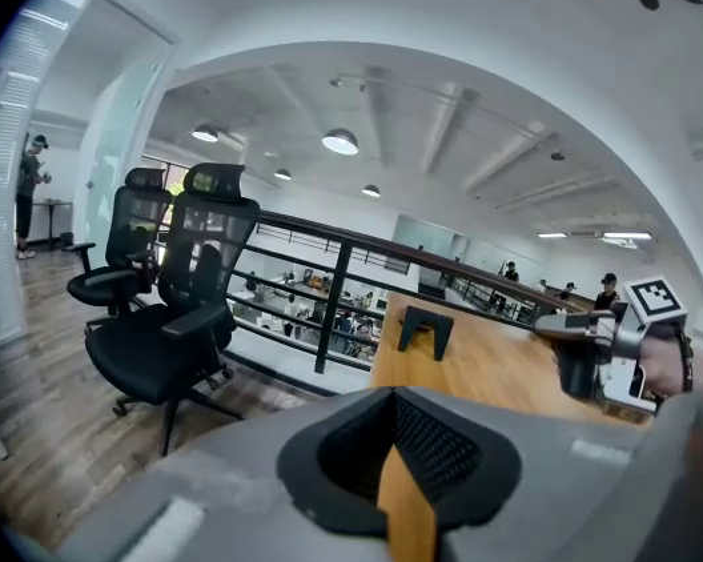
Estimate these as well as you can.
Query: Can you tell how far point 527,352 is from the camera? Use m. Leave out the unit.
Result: 0.562
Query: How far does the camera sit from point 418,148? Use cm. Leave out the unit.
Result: 443.7
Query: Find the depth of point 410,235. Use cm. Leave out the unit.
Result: 666.1
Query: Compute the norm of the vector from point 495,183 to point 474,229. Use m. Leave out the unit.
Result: 1.790
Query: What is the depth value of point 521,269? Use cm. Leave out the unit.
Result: 526.1
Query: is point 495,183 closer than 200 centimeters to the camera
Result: No
